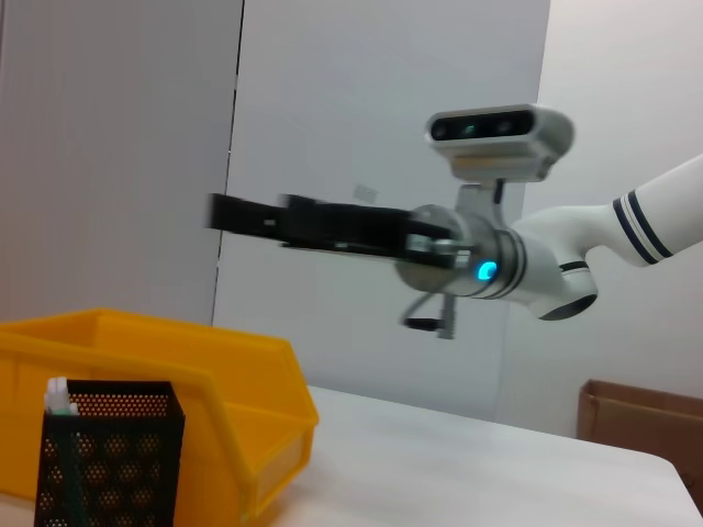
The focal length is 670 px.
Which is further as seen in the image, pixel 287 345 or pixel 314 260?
pixel 314 260

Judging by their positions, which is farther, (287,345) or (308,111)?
(308,111)

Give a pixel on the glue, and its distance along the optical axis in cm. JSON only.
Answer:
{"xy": [57, 393], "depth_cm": 34.5}

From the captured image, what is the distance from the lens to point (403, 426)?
0.757 m

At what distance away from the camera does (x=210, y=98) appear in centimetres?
86.9

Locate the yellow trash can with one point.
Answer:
[220,380]

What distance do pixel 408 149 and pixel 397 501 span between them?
1.541 feet

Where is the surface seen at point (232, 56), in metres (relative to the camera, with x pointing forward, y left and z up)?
(0.910, 0.151, 0.285)

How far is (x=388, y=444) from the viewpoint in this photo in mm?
696

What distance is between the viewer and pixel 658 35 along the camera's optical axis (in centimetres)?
250.6

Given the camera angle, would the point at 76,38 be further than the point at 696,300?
No

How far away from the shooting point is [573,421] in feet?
8.882

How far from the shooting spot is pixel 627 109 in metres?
2.551

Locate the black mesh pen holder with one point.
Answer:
(104, 455)

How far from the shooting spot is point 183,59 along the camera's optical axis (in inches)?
31.48

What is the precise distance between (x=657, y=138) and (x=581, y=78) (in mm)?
363

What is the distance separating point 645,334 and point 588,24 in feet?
3.990

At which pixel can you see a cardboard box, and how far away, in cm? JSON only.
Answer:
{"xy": [643, 417], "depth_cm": 238.2}

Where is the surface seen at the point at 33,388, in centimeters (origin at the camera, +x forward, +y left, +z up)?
(46.6, 21.4, -8.4)

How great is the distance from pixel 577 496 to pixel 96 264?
0.517 meters

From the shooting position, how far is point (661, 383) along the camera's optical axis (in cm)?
265.4
